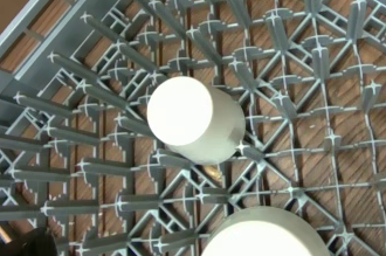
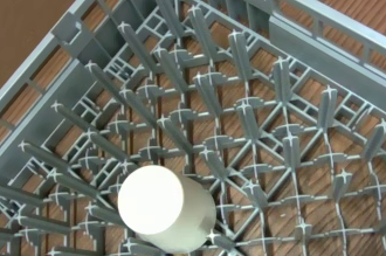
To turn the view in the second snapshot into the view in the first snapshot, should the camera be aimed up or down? down
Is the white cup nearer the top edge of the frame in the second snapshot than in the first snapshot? no
